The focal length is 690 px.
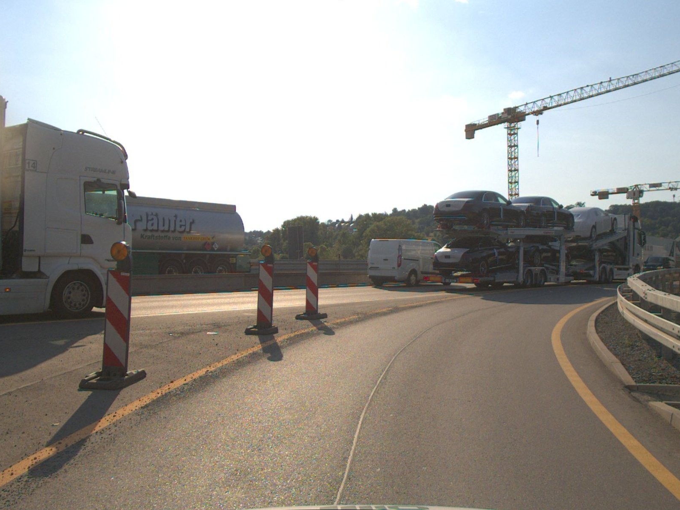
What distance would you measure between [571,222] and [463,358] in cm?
2586

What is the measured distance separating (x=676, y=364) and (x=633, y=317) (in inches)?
61.3

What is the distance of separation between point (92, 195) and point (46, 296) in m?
2.22

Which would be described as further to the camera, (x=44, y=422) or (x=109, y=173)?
(x=109, y=173)

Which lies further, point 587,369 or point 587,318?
point 587,318

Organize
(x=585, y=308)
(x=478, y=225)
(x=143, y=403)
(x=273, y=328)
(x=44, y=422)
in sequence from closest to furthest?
(x=44, y=422)
(x=143, y=403)
(x=273, y=328)
(x=585, y=308)
(x=478, y=225)

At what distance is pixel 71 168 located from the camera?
45.6 feet

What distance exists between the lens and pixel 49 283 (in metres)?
13.5

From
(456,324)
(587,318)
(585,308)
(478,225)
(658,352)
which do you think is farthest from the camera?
(478,225)

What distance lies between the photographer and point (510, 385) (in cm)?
801

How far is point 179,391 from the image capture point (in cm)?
723

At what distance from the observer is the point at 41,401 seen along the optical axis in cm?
664

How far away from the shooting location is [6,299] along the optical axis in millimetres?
12840

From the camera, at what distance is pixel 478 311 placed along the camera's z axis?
17399 millimetres

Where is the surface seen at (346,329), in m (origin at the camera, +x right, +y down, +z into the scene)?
(0.12, 1.34, 12.97)

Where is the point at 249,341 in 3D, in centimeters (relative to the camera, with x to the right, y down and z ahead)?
(-151, 136, 1140)

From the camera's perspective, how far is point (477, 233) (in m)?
30.6

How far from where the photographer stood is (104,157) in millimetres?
14467

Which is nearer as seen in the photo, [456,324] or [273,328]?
[273,328]

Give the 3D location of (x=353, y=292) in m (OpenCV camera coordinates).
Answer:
(0.50, 1.28, 24.80)

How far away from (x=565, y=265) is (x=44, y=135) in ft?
95.2

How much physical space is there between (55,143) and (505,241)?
77.5 feet

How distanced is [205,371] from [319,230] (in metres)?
7.03
